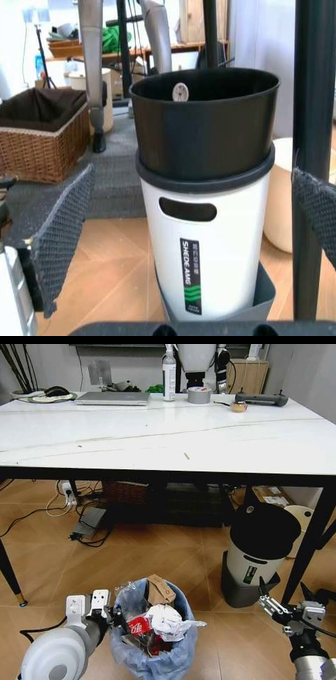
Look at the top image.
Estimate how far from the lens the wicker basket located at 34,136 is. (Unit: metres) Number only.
0.92

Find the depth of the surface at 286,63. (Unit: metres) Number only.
0.88

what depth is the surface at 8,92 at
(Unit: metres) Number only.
2.45

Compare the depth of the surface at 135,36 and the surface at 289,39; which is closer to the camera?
surface at 289,39

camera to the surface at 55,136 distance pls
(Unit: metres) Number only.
0.92

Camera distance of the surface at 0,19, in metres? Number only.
2.27

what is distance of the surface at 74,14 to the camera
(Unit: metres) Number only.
2.27

